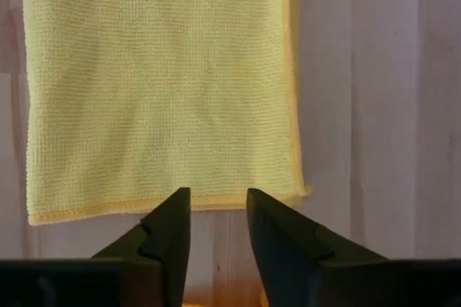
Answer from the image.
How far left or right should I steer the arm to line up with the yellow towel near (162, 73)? 1.1 inches left, more or less.
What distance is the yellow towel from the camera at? It's 6.1 inches away.
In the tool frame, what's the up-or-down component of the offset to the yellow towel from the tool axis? 1.6 inches up relative to the gripper axis.
